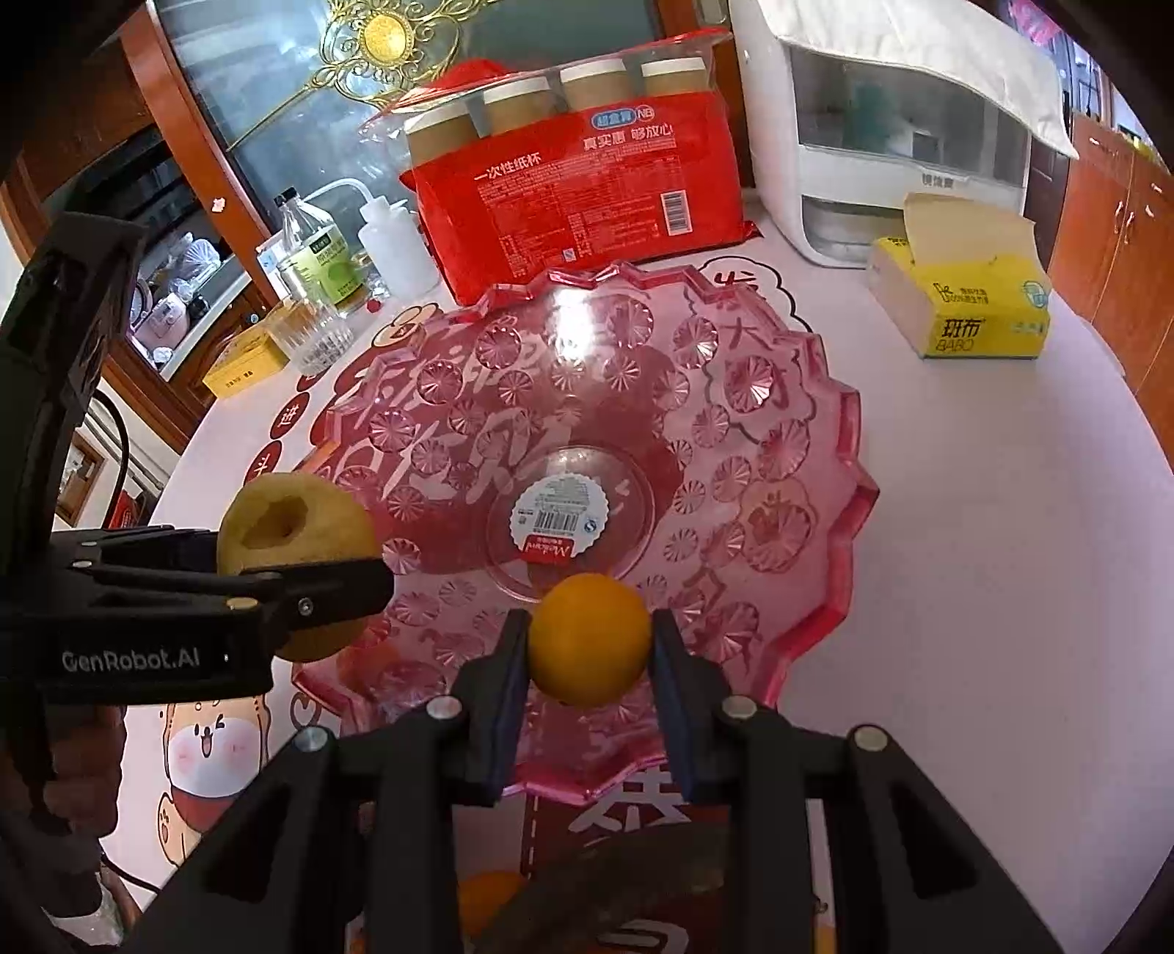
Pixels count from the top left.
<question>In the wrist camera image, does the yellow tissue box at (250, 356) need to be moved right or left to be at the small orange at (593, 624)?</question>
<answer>Right.</answer>
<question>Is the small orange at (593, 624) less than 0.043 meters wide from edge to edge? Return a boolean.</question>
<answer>True</answer>
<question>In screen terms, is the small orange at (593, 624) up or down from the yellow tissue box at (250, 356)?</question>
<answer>Down.</answer>
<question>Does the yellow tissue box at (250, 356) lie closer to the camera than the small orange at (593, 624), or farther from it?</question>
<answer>Farther.</answer>
